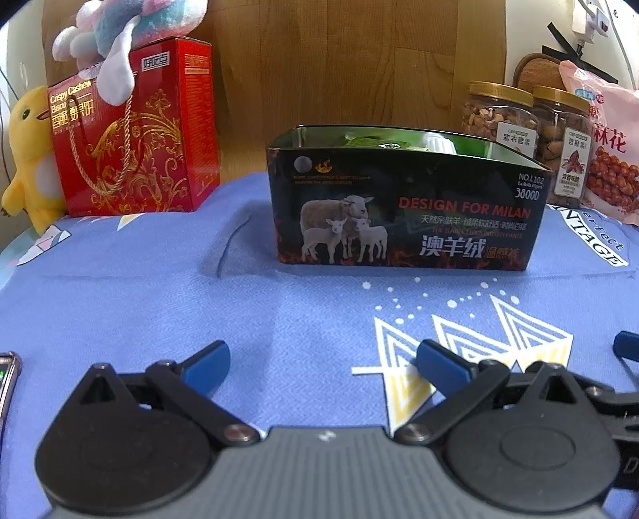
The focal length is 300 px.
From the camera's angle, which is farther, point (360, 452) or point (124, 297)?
point (124, 297)

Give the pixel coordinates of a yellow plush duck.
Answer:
[28, 156]

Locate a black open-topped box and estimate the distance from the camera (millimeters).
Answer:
(403,215), 186 millimeters

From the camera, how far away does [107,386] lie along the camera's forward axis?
0.070 meters

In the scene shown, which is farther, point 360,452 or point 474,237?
point 474,237

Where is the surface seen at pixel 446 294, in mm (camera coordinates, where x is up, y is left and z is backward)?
(-13, -76, -180)

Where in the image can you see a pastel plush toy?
(119, 36)

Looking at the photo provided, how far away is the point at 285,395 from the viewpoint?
12.9 cm

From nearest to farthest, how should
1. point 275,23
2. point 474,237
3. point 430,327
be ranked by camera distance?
point 430,327
point 474,237
point 275,23

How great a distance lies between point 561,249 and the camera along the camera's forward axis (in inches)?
8.93

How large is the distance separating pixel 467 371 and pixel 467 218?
0.401ft

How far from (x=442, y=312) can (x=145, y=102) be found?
326 millimetres

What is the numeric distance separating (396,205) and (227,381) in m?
0.142

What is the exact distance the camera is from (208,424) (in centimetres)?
6.1

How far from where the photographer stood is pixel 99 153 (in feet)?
0.803

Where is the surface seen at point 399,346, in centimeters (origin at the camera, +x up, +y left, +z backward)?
(-3.9, -3.9, -15.2)

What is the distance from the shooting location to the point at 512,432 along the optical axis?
0.049 meters

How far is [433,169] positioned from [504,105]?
0.748 ft

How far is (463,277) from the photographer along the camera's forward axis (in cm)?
19.1

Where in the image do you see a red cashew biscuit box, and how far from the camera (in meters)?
(132, 135), 0.241 meters

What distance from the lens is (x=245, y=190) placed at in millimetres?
319
